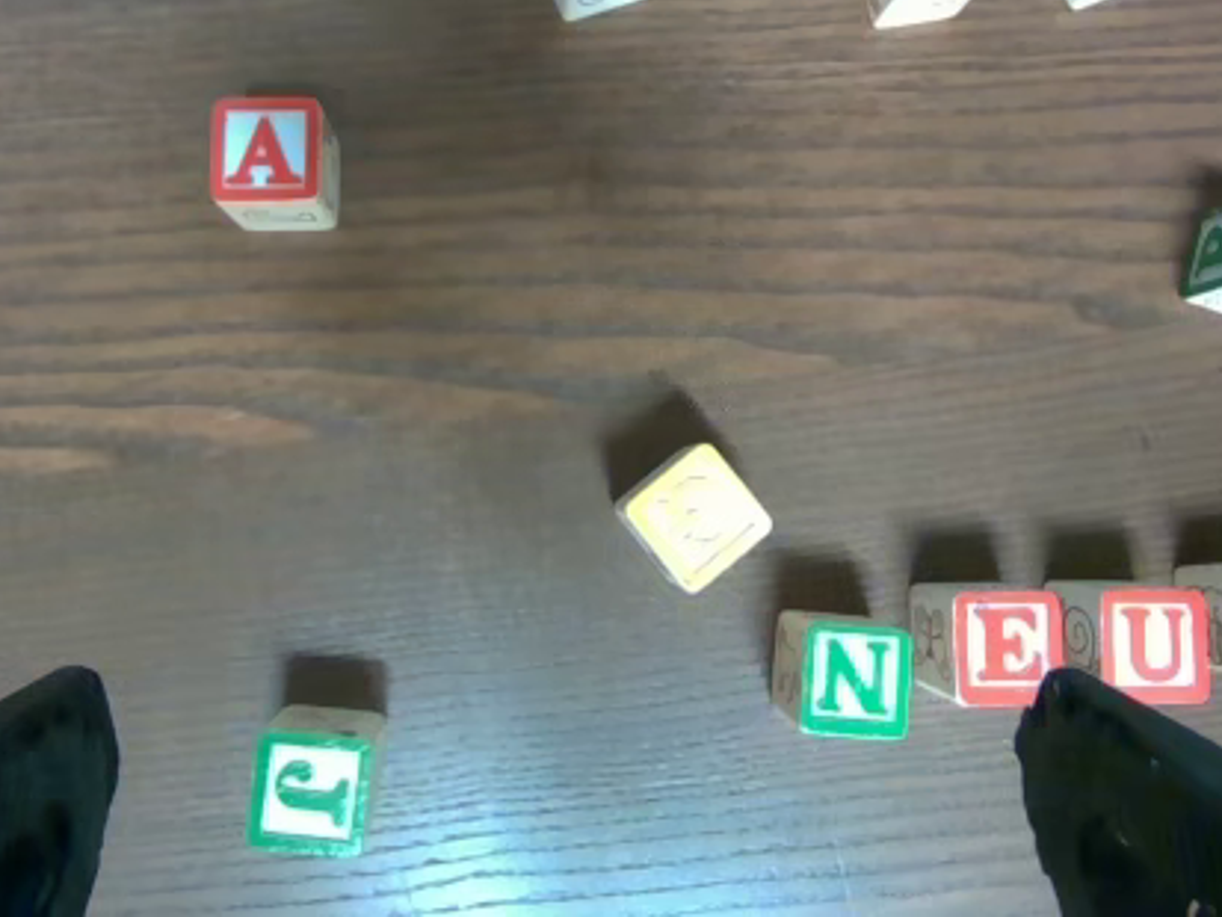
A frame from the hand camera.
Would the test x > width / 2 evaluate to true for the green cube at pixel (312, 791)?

no

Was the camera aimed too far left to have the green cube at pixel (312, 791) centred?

no

